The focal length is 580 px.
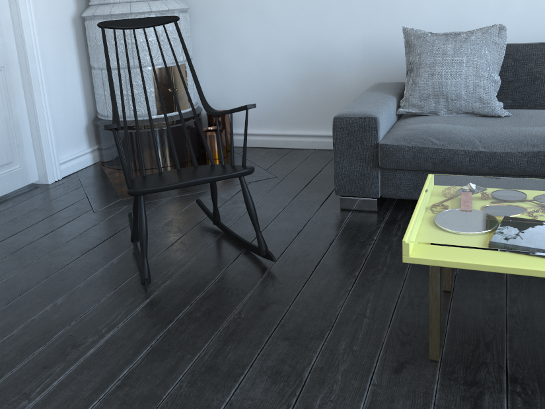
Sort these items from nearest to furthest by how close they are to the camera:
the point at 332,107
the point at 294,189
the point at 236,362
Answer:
the point at 236,362
the point at 294,189
the point at 332,107

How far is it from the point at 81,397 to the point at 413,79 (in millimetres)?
2232

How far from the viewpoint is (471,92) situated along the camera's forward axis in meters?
2.93

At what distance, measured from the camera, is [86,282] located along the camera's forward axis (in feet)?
7.69

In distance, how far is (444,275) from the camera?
210 cm

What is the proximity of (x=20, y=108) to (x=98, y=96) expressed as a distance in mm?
543

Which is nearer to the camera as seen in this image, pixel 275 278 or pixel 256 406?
pixel 256 406

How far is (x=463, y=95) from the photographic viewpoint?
9.65 feet

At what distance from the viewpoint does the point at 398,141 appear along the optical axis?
2.71 metres

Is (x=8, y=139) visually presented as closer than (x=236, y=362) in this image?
No

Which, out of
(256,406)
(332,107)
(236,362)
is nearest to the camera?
(256,406)

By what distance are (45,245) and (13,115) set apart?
114 centimetres

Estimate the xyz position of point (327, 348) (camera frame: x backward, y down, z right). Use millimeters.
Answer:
(-1836, 436, 166)

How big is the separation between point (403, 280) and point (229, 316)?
2.17 ft

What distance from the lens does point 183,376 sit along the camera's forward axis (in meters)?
1.75

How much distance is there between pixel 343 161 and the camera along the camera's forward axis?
9.27 ft

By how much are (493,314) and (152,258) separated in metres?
1.36

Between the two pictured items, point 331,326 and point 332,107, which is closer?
point 331,326

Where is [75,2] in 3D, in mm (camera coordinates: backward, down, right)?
(-3778, -1360, -1332)

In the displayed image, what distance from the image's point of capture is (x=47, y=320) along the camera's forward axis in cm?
209

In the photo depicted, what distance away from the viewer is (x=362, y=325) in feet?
6.39

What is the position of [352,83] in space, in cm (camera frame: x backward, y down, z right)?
(-385, -81, 53)

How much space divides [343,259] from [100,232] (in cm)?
121
